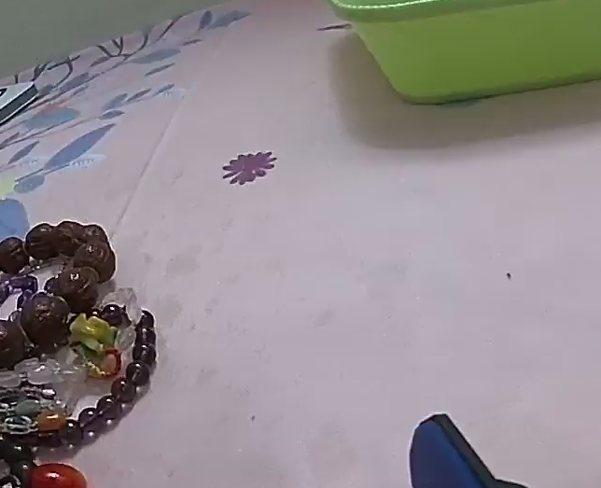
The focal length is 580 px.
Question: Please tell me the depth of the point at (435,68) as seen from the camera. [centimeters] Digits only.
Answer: 24.9

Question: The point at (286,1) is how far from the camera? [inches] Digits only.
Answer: 19.5

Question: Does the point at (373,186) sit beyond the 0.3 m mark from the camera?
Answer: No.

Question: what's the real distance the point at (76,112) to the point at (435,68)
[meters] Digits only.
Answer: 0.279

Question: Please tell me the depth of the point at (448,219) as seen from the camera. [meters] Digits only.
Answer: 0.201

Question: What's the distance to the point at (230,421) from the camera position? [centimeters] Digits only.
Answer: 15.6

